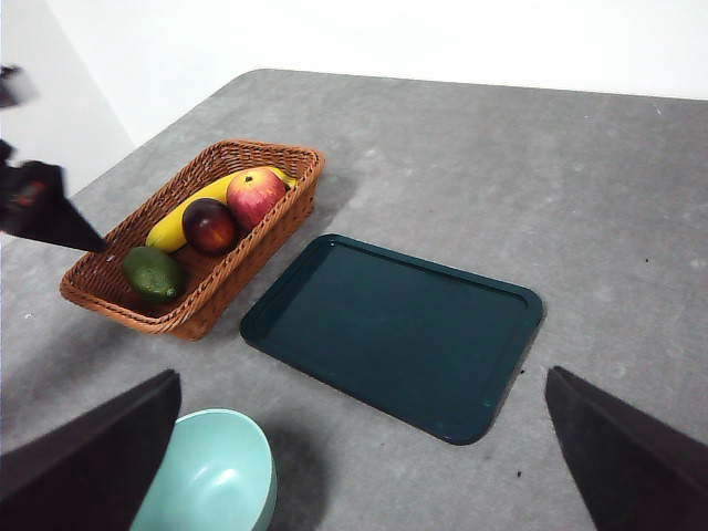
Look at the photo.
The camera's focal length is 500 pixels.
| the avocado breadth | 2.1 inches |
| length estimate for the avocado | 2.9 inches |
| the wicker basket range from camera | 22.4 inches |
| Euclidean distance the avocado at (153, 273) to the wicker basket at (94, 284) | 3.2 inches |
